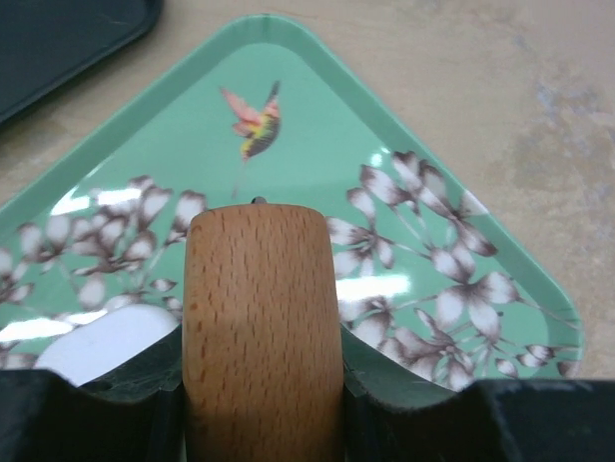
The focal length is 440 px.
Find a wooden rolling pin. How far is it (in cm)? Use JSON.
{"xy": [264, 379], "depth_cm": 8.2}
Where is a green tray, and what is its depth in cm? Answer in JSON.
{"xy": [451, 301], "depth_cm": 27.8}
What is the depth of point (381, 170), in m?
0.29
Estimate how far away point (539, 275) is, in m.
0.27
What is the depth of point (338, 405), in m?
0.08
